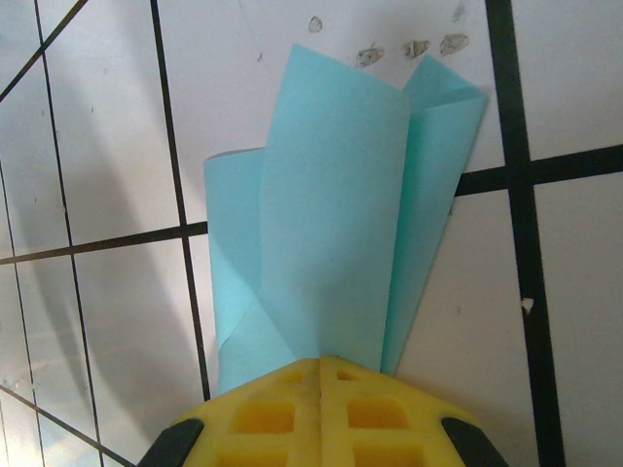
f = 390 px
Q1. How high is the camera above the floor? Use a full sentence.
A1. The camera is 7.3 cm above the floor.

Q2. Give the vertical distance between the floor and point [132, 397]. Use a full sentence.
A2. Point [132, 397] is 0.0 cm above the floor.

